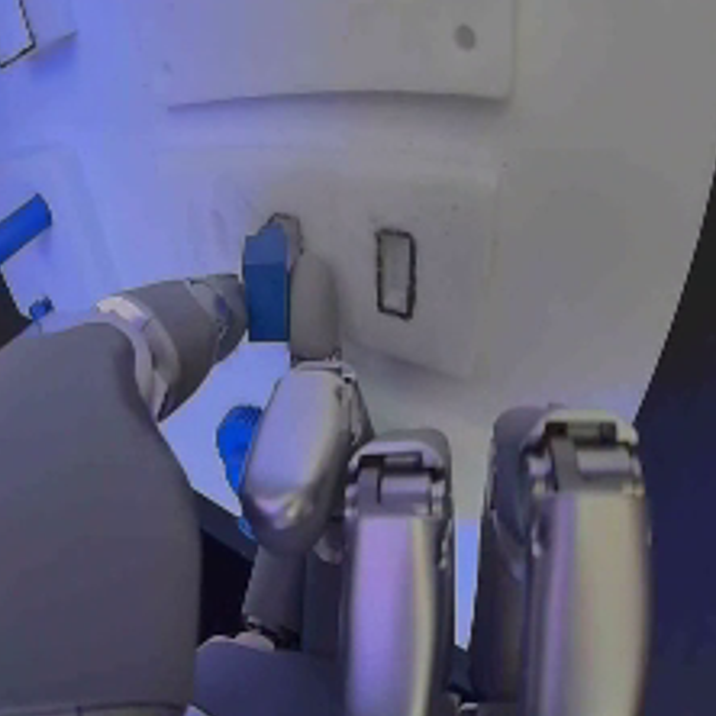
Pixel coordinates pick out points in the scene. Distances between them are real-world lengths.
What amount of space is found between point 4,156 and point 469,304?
0.246m

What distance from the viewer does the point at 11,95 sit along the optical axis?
16.0cm

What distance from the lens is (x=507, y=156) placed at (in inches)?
4.10

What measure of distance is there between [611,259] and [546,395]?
1.58 inches

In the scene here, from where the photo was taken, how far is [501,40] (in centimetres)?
8.7

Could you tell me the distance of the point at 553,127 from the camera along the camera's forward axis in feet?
0.316

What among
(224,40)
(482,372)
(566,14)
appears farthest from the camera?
(482,372)

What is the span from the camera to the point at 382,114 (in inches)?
4.39

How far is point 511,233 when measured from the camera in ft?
0.374

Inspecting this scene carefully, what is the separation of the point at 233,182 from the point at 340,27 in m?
0.057

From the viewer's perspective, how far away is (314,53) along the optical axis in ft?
0.337

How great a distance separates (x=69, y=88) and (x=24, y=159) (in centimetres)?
5.1

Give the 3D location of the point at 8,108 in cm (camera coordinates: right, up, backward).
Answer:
(-17.3, 11.1, -16.6)

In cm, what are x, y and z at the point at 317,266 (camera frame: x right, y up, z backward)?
(-1.2, 2.2, -13.2)

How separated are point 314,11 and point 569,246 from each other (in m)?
0.078

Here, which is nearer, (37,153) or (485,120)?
(485,120)

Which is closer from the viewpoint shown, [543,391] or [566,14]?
[566,14]

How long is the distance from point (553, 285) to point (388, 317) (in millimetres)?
49

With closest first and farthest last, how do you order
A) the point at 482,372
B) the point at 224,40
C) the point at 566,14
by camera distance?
the point at 566,14 → the point at 224,40 → the point at 482,372

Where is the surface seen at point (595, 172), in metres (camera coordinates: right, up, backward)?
(0.058, 0.034, -0.097)

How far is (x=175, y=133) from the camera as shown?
14.0 centimetres

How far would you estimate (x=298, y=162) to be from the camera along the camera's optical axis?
123mm

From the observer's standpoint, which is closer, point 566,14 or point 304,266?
point 566,14
